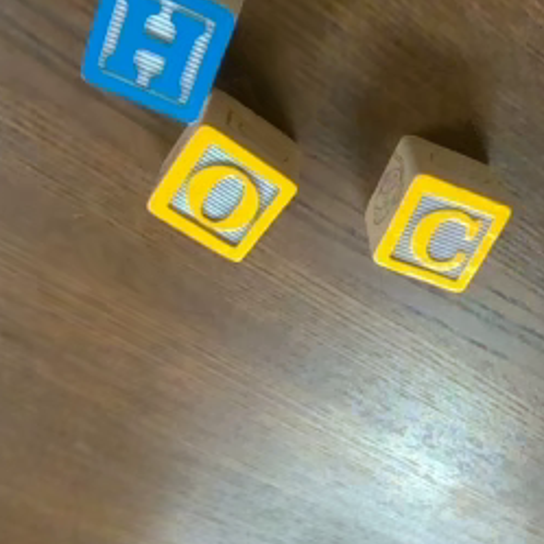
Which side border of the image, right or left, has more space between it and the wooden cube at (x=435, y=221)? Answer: Left
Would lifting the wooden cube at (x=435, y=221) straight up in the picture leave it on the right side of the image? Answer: Yes
